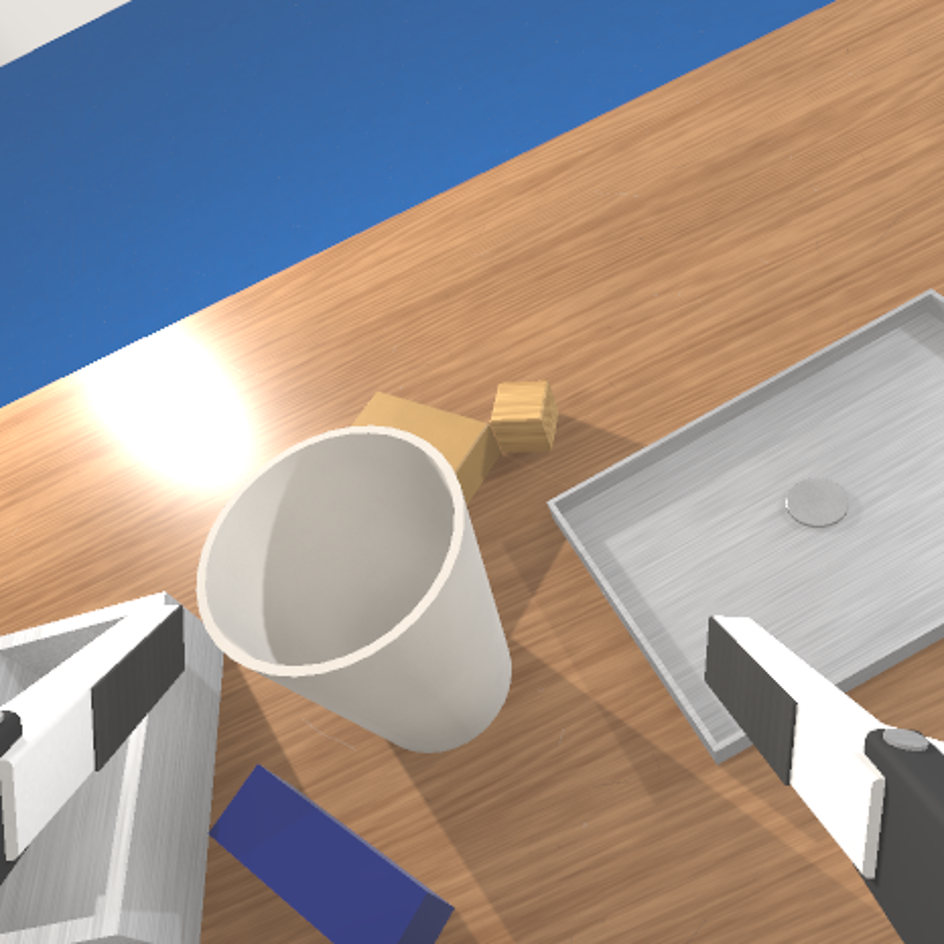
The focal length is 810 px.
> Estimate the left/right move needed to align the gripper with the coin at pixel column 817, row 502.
The lateral offset of the coin at pixel column 817, row 502 from the gripper fingertips is 13.9 centimeters right.
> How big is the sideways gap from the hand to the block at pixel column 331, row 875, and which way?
The side-to-side move that centers the gripper on the block at pixel column 331, row 875 is 3.7 centimeters left.
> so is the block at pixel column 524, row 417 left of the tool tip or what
no
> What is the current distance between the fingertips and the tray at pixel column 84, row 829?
From the end effector fingertips to the tray at pixel column 84, row 829 it is 25.5 centimeters.
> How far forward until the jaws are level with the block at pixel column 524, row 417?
Moving straight along its axis, the tool tip reaches the level of the block at pixel column 524, row 417 after 21.3 centimeters.
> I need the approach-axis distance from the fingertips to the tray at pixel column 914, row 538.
Along where the gripper points, the separation between its tips and the tray at pixel column 914, row 538 is 14.3 centimeters.
